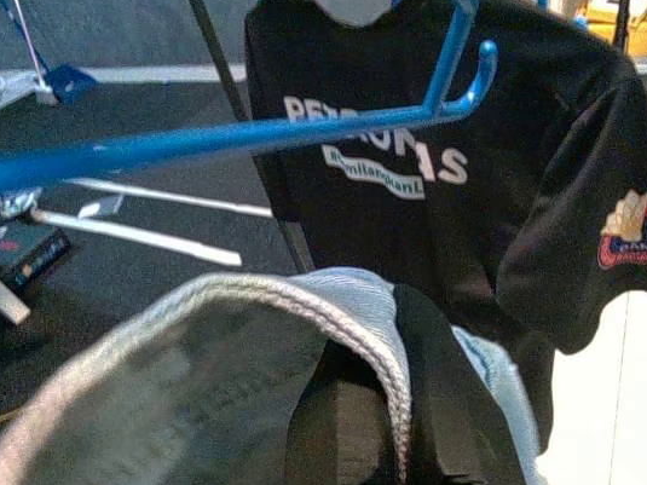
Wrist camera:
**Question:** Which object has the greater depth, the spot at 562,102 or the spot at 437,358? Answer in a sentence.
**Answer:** It's the spot at 562,102.

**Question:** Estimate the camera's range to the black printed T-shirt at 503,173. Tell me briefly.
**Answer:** Roughly 41.5 centimeters from the viewpoint.

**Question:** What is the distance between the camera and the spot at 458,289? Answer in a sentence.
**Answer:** It's 52.0 centimeters away.

